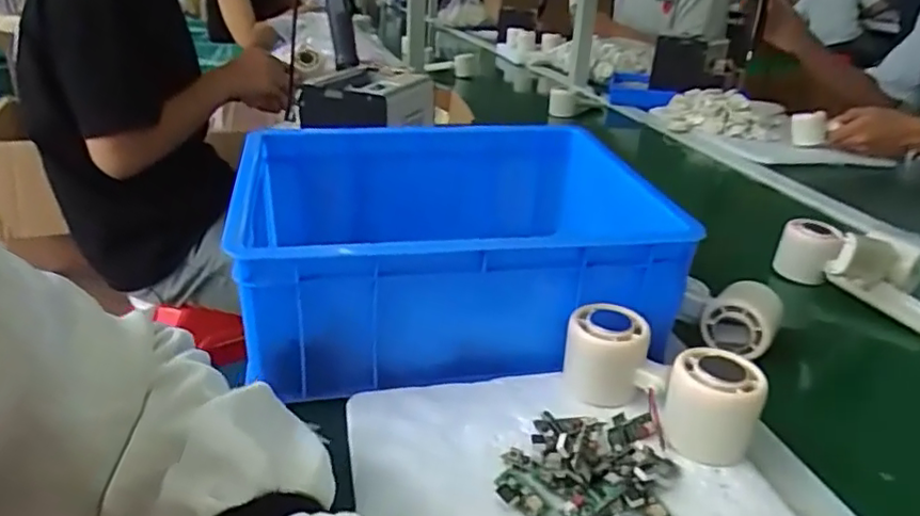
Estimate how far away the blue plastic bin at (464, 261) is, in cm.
56.3
